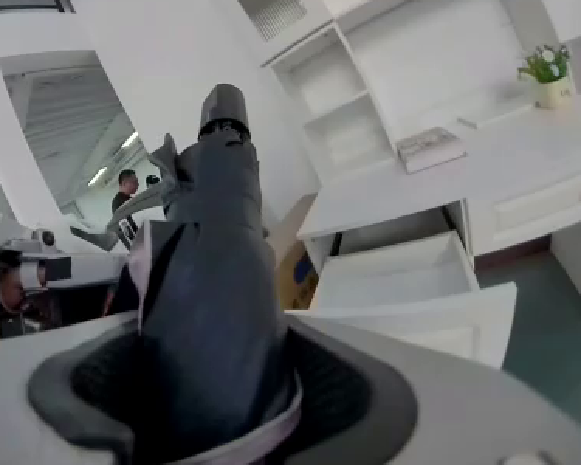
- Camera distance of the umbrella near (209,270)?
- 3.4 in
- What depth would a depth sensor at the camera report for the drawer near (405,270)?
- 25.9 in
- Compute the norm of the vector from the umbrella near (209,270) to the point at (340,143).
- 44.2 in
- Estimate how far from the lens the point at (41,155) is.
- 80.7 in
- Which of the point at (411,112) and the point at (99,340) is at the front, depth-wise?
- the point at (99,340)
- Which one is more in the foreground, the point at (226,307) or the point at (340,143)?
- the point at (226,307)
